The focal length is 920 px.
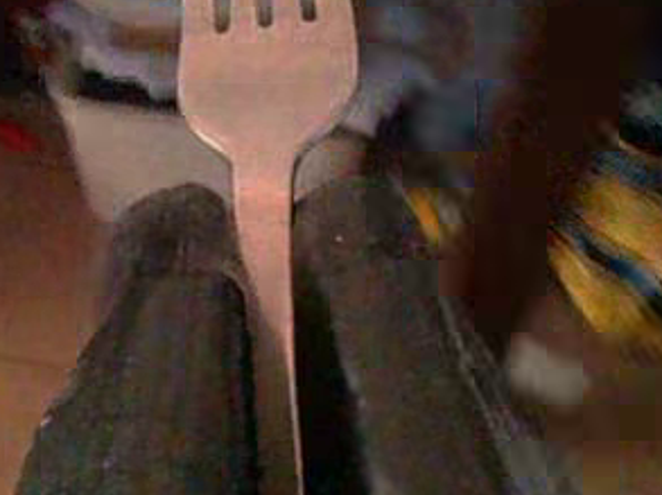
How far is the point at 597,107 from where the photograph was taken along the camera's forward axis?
1.768 ft

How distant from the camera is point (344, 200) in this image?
9.0 cm

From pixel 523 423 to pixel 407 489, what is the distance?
0.011m

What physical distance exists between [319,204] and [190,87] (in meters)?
0.029

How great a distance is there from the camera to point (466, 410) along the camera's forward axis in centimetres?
6.6

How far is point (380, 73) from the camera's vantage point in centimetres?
87.2

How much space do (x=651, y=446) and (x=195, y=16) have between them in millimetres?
945

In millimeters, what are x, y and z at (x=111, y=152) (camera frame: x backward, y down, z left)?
(-903, -97, 222)

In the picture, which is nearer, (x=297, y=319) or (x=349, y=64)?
(x=297, y=319)

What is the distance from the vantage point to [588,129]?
0.551m

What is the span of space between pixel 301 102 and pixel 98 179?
874 mm

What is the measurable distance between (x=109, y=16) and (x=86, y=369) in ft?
2.698

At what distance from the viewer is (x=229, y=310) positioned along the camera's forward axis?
2.89 inches

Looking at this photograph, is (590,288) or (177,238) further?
(590,288)

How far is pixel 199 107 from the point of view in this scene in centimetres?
10.8

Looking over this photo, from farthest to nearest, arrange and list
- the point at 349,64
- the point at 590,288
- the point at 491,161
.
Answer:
the point at 590,288, the point at 491,161, the point at 349,64

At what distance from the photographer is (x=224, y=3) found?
0.394 feet

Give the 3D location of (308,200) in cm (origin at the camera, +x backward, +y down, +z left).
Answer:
(-9.4, -0.5, 0.2)

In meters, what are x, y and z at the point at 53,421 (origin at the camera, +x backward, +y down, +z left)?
(-0.068, 0.013, 0.021)

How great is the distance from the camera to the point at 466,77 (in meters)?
0.891

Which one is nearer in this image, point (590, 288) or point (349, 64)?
point (349, 64)

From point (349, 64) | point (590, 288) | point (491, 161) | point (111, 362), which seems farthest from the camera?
point (590, 288)
